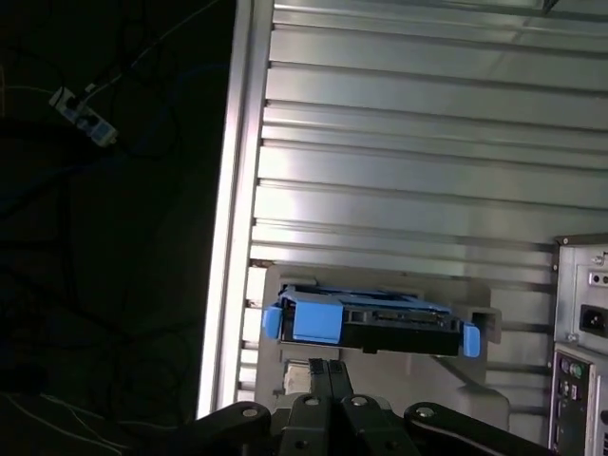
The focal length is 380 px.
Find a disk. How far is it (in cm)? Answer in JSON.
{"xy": [370, 323], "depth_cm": 21.1}
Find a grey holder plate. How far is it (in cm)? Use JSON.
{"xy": [380, 286], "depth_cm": 35.8}
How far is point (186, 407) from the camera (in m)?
1.181
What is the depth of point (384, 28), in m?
0.377
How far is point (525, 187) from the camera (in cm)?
37.1
